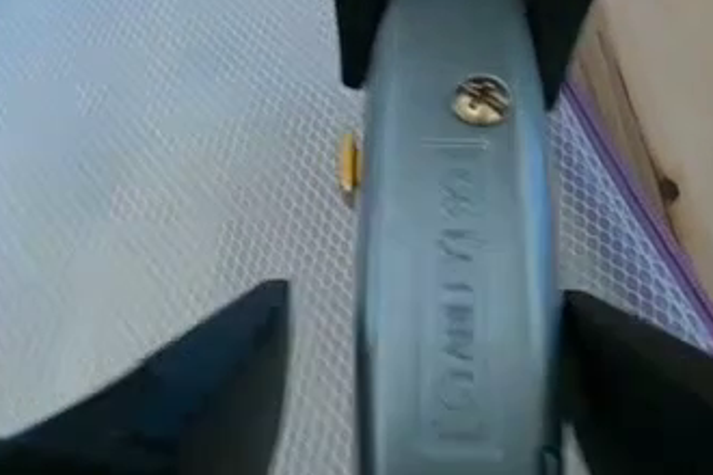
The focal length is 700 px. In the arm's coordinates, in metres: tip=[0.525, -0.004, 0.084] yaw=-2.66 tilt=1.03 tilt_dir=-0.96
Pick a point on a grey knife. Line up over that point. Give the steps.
Grey knife: at (454, 240)
Spot straight below the gripper: (422, 322)
Gap right in the image ≈ 0.007 m
Gap up in the image ≈ 0.002 m
Image right, in the arm's axes = (cos(yaw), sin(yaw)) = (cos(-2.66), sin(-2.66)) = (-0.886, -0.463)
Image up, in the arm's axes = (-sin(yaw), cos(yaw)) = (0.463, -0.886)
Move = gap right × image right + gap up × image up = 0.007 × (-0.886, -0.463) + 0.002 × (0.463, -0.886) = (-0.005, -0.005) m
Target = tip + move = (0.525, -0.004) + (-0.005, -0.005) = (0.520, -0.009) m
Distance to move = √((-0.005)² + (-0.005)²) = 0.007 m
Lined up already (within 0.02 m)? 0.007 < 0.02, so yes
